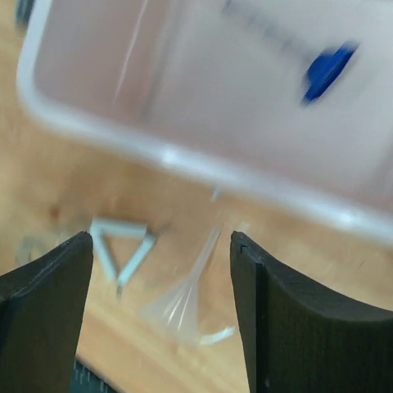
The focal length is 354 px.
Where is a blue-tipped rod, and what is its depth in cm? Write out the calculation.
Position in the image: (327, 69)
Edge pixels: (312, 61), (335, 78)
Size in pixels = √((335 − 312)² + (78 − 61)²) = 29 px
Physical size ≈ 2.4 cm
Depth = focal length × physical size ÷ size in pixels = 354 × 2.4 ÷ 29 = 29.3 cm
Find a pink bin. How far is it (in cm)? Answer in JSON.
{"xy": [175, 156], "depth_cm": 19.4}
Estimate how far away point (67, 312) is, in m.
0.112
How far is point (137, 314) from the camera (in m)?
0.354
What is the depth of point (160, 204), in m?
0.346
